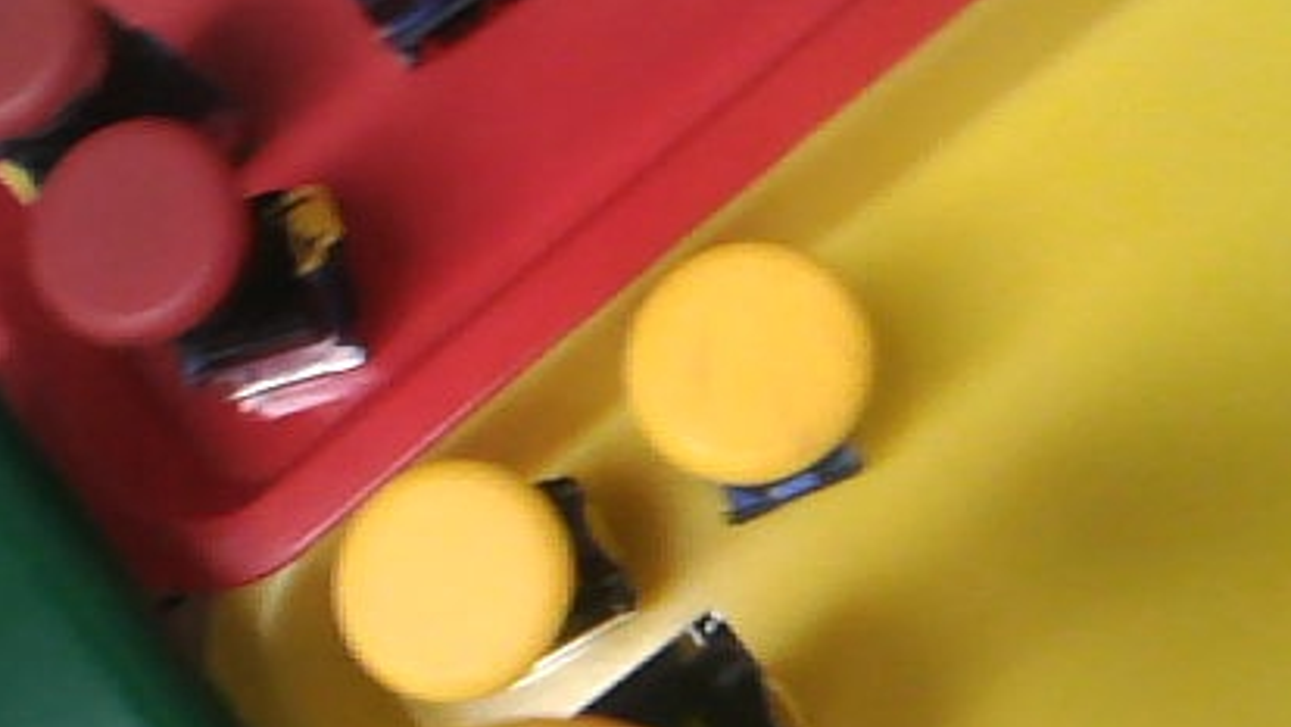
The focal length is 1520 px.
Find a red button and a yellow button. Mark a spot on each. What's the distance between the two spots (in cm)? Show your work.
Red button: pixel (138, 223), depth: about 25.1 cm
Yellow button: pixel (746, 347), depth: about 23.6 cm
Offset across the image: about 10.0 cm
Depth offset = 25.1 - 23.6 = 1.5 cm
Total distance = sqrt(offset across the image^2 + depth offset^2) = sqrt(10.0^2 + 1.5^2) = 10.1 cm
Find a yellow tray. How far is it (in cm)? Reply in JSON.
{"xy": [1161, 616], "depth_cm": 29.0}
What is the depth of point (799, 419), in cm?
23.4
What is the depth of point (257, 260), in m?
0.284
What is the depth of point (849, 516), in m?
0.303
